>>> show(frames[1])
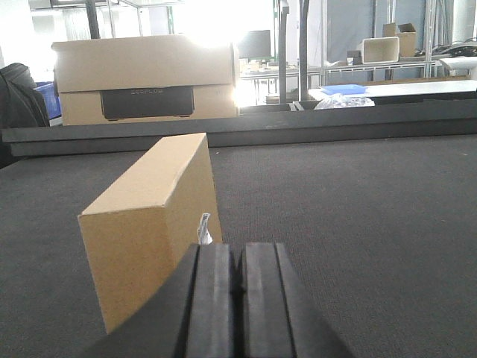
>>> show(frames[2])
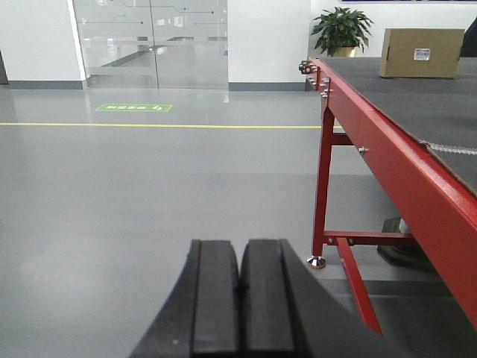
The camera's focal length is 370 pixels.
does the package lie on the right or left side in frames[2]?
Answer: Right.
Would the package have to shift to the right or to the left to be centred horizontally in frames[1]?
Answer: Right.
